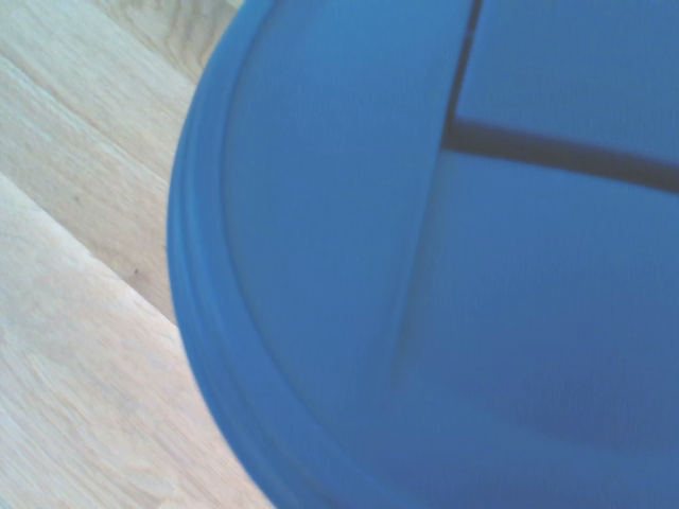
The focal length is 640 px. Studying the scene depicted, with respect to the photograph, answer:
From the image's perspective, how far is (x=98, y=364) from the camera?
293mm

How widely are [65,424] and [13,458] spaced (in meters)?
0.025

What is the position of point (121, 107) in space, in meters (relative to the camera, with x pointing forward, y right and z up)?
(0.332, -0.112, 0.072)

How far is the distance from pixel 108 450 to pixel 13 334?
0.071 metres

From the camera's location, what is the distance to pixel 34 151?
0.326 meters

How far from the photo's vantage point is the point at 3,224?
1.029 feet

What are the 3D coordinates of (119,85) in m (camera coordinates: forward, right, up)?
(0.336, -0.115, 0.085)

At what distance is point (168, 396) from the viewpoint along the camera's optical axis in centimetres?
28.8

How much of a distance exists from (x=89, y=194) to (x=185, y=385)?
0.107 metres

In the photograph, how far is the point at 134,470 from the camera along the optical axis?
0.915 ft

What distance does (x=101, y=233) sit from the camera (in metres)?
0.312

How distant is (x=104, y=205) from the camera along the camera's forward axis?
0.316 meters

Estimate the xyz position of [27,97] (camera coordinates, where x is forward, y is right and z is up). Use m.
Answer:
(0.335, -0.162, 0.078)

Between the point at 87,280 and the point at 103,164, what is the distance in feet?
0.196

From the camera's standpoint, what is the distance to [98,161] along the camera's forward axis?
324 mm

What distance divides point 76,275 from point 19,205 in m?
0.048

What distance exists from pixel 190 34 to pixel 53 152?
0.093 meters

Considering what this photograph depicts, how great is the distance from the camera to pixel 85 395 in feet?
0.947
